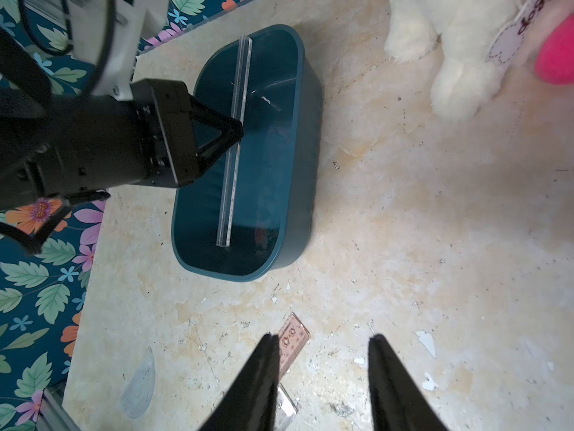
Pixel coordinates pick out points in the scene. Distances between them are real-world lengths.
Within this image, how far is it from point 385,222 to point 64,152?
0.222 metres

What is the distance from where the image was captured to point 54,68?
57.3cm

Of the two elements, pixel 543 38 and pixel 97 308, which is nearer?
pixel 543 38

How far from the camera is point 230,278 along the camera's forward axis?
0.237 meters

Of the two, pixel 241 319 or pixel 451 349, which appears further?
pixel 241 319

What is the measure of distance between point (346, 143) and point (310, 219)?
3.42 inches

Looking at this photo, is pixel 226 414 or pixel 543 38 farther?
pixel 543 38

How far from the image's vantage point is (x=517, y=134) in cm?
16.6

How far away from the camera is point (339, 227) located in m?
0.248

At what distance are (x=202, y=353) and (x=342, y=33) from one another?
1.377 feet

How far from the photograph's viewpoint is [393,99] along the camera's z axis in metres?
0.230

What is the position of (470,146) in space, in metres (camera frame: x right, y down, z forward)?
(0.157, -0.055, 0.185)

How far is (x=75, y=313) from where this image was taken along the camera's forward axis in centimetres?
63.2

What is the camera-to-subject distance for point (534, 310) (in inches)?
5.93

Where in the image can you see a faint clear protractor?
(139,384)

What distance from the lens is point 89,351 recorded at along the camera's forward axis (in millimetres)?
536

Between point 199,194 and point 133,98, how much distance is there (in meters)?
0.161

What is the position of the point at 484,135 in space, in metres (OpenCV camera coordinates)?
(0.165, -0.063, 0.180)
